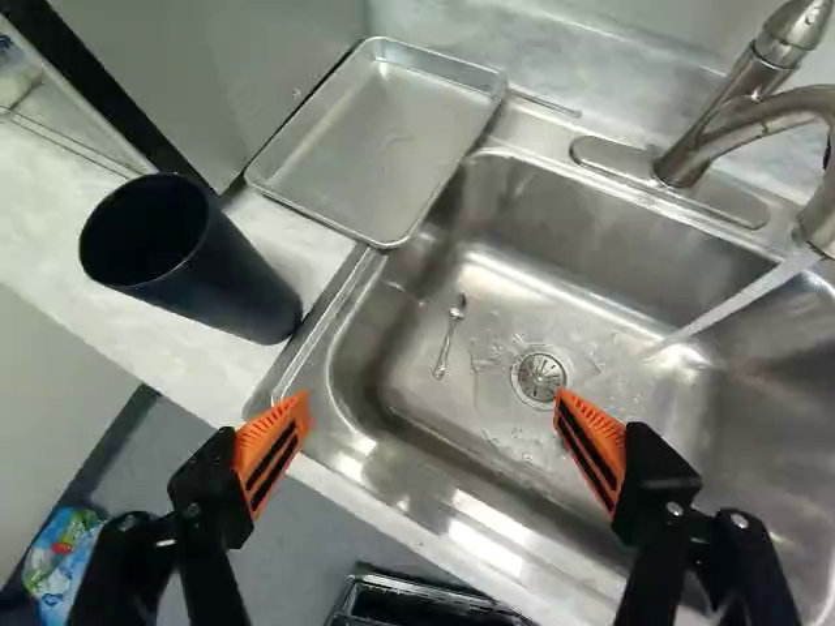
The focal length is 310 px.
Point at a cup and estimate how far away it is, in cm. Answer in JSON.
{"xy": [196, 261], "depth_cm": 19.2}
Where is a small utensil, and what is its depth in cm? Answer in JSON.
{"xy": [450, 337], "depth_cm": 56.0}
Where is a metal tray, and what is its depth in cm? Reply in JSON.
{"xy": [377, 142], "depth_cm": 42.7}
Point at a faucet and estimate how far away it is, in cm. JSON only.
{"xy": [744, 118], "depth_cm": 27.2}
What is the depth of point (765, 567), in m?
0.084
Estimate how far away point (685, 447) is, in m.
0.479
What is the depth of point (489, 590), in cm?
27.0
